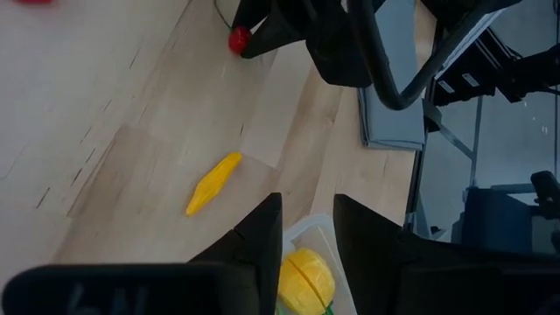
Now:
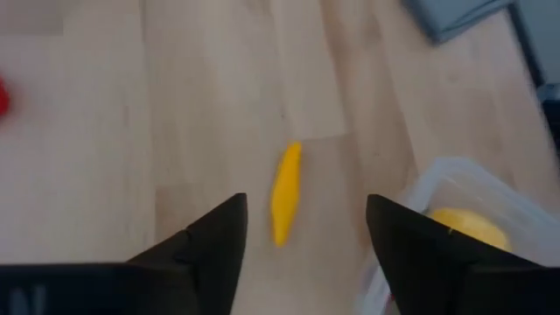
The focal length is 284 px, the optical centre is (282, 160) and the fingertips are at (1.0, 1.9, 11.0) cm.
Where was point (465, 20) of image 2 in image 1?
[389, 143]
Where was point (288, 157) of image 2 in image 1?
[228, 160]
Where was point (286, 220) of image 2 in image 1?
[200, 202]
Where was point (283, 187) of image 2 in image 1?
[212, 179]
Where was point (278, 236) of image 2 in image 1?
[189, 210]
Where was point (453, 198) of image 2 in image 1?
[317, 243]
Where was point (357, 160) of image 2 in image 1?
[273, 190]
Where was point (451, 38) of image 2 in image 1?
[375, 149]
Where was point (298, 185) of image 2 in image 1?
[224, 183]
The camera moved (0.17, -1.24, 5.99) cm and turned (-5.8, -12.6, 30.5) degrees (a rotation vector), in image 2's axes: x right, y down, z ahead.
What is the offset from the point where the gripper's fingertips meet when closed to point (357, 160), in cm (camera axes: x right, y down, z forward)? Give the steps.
Same point in image 1: (273, 190)
Lens distortion: small
Without the rotation = (273, 190) rotated by (5.8, 12.6, -30.5) degrees = (342, 147)
Disparity in x = 342 − 357 = -15 px
Pixels from centre = 342 − 282 = 60 px
Depth = (focal length × move right − pixels from centre × move ahead) ÷ disparity = (284 × 0.17 − 60 × 5.99) ÷ (-15) = (48.28 − 359.4) ÷ (-15) = -311.12 ÷ (-15) = 20.7 cm
Right of the camera = (x − centre x) × depth ÷ focal length = (357 − 282) × 20.7 ÷ 284 = 5.5 cm
Down from the camera = (y − centre y) × depth ÷ focal length = (160 − 160) × 20.7 ÷ 284 = 0.0 cm
Offset = (right, down, depth) − fingertips = (5.5, 0.0, 20.7) − (1.0, 1.9, 11.0) = (4.5, -1.9, 9.7) cm
Between the fingers? no
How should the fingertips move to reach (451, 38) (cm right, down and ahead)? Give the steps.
Same point in image 1: (375, 149)
Lens distortion: small
Without the rotation = (375, 149) rotated by (5.8, 12.6, -30.5) degrees = (421, 50)
Disparity in x = 421 − 451 = -30 px
Pixels from centre = 421 − 282 = 139 px
Depth = (focal length × move right − pixels from centre × move ahead) ÷ disparity = (284 × 0.17 − 139 × 5.99) ÷ (-30) = (48.28 − 832.61) ÷ (-30) = -784.33 ÷ (-30) = 26.1 cm
Right of the camera ≈ 15.7 cm
Down from the camera ≈ -11.3 cm
Offset = (right, down, depth) − fingertips = (15.7, -11.3, 26.1) − (1.0, 1.9, 11.0) = (14.7, -13.2, 15.1) cm
Between the fingers? no
